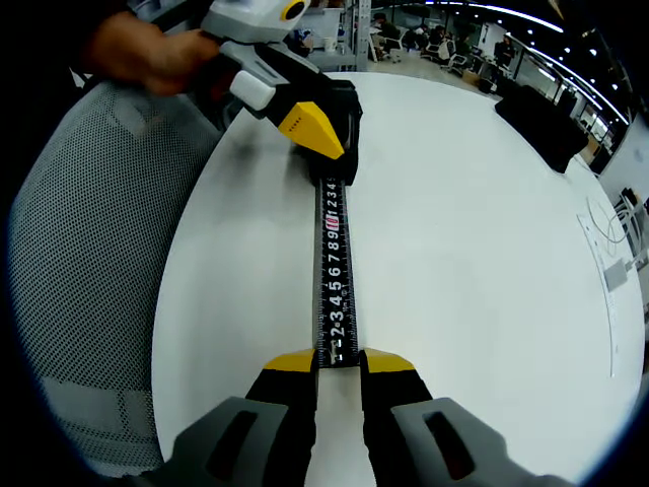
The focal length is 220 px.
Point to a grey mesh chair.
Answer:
(92,255)

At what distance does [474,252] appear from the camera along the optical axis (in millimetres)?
157

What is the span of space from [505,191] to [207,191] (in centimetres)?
34.7

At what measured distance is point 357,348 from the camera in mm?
115

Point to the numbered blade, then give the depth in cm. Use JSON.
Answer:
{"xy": [335, 264], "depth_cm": 14.2}

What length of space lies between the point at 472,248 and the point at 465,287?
0.039 metres

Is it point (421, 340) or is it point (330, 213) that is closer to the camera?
point (421, 340)

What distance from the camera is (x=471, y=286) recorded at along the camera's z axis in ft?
0.469

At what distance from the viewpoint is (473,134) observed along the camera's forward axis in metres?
0.254

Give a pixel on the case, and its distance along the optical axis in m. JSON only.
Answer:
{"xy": [350, 169], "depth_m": 0.175}

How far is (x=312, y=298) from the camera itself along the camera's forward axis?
0.469 ft

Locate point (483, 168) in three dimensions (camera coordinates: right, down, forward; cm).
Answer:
(19.2, -10.2, 21.2)

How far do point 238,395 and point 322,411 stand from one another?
0.188ft

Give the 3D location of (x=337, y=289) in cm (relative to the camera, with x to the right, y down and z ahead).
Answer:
(0.3, 2.5, 13.2)

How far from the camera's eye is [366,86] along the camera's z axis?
0.332 m

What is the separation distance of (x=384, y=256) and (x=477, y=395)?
132mm

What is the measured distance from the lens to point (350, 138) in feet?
0.502

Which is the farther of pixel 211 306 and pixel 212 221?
pixel 212 221

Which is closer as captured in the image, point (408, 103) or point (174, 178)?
point (174, 178)

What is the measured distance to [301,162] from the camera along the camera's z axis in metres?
0.211
